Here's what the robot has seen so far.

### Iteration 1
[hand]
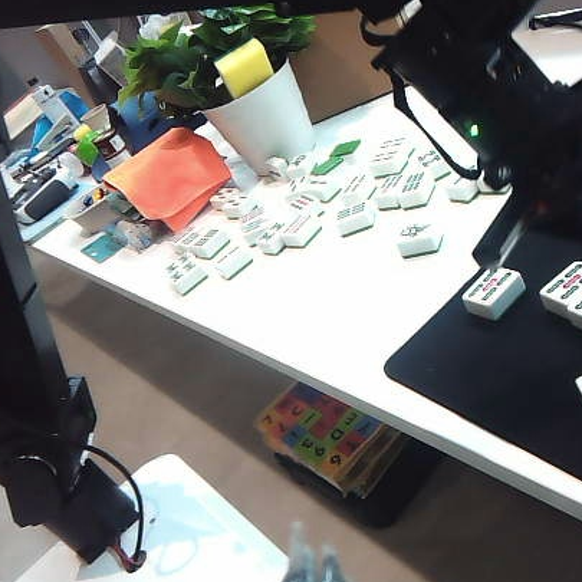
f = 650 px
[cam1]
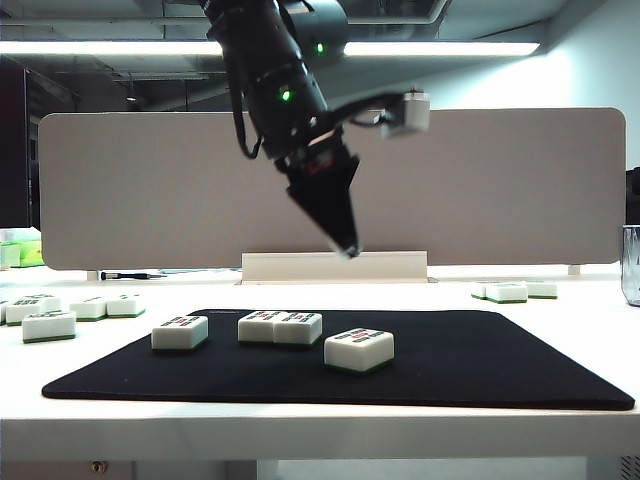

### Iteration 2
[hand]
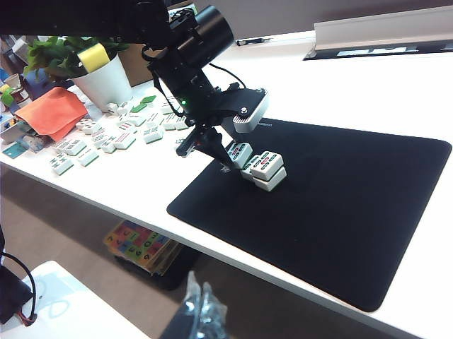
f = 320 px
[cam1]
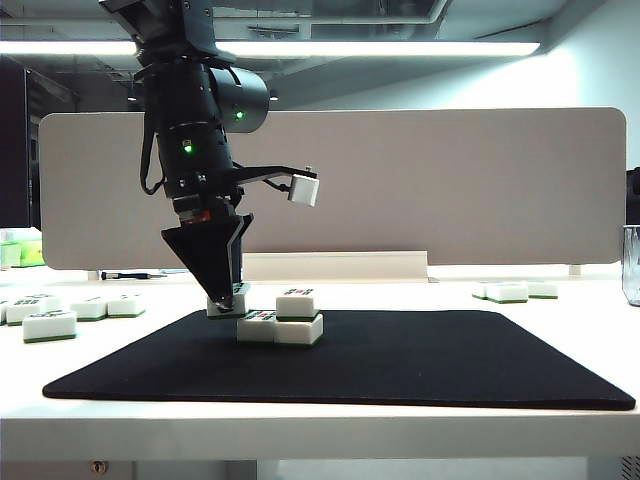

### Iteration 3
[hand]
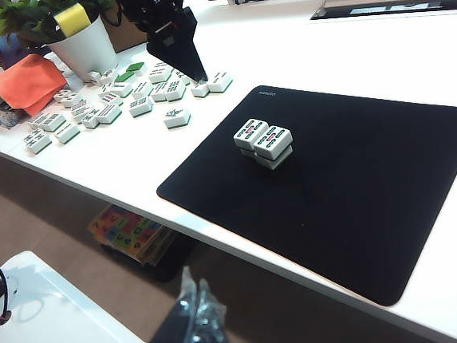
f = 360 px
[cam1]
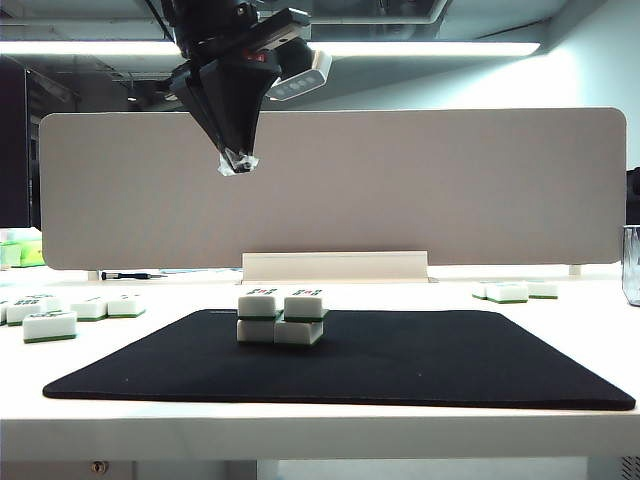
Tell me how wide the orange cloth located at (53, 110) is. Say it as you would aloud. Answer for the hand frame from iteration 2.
six inches
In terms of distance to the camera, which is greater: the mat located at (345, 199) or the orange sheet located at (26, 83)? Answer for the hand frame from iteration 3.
the orange sheet
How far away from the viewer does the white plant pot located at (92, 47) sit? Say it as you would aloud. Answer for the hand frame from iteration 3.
thirty-six inches
